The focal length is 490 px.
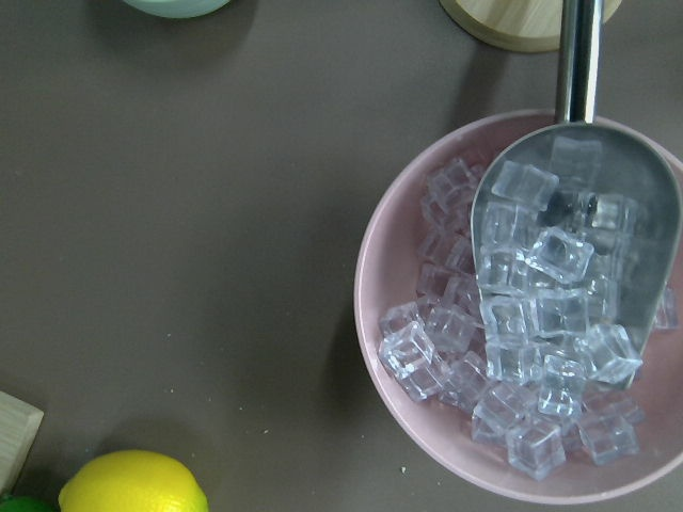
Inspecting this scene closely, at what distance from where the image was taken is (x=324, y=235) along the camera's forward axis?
36.1 centimetres

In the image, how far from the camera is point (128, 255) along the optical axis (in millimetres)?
368

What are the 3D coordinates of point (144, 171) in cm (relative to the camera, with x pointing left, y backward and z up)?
(15.0, -37.3, 6.3)

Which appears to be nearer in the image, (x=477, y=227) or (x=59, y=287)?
(x=477, y=227)

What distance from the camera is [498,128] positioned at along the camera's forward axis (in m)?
0.266

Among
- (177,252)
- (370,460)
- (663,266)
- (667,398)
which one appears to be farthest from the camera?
(177,252)

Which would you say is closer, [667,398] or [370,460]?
[667,398]

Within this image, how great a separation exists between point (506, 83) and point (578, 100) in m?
0.133

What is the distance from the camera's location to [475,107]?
0.365 m

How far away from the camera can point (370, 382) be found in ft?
1.145

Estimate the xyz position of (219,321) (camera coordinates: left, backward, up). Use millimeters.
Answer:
(90, -360, -49)

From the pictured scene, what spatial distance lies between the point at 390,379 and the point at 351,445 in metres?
0.093

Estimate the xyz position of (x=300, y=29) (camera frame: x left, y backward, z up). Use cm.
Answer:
(3.3, -37.8, 17.3)

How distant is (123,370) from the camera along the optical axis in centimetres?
36.0

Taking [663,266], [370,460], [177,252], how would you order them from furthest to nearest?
1. [177,252]
2. [370,460]
3. [663,266]

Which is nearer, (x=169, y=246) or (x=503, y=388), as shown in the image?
(x=503, y=388)

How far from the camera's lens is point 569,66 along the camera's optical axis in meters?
0.242

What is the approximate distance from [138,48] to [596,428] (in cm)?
40.9

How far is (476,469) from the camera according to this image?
0.842 ft

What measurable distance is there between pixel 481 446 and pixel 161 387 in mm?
224

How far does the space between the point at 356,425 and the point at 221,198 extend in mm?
191

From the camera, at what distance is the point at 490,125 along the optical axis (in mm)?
263

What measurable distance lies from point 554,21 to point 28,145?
40.7 centimetres
